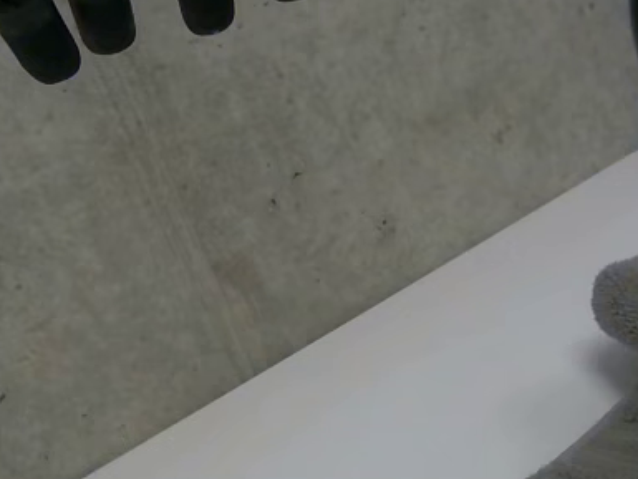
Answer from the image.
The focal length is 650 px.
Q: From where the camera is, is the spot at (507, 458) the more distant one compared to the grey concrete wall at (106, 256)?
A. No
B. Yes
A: A.
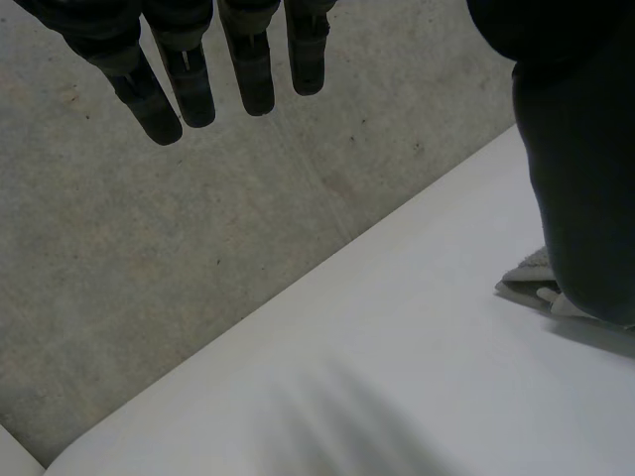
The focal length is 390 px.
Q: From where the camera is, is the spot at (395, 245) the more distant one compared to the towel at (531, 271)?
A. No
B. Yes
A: B.
